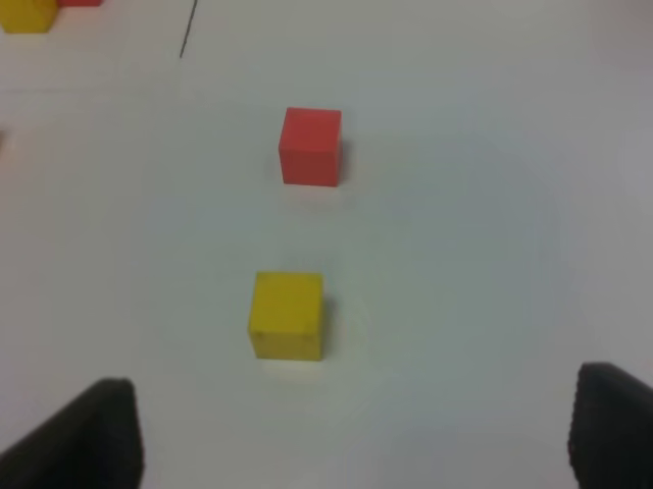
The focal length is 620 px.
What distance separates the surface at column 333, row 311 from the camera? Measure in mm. about 410 millimetres
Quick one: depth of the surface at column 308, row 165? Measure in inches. about 17.7 inches
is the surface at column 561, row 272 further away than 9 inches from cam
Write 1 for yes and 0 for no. 1
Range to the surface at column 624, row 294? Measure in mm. about 413 millimetres
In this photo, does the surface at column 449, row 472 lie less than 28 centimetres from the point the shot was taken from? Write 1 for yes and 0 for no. 0
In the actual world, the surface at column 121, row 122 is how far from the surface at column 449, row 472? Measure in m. about 0.370 metres
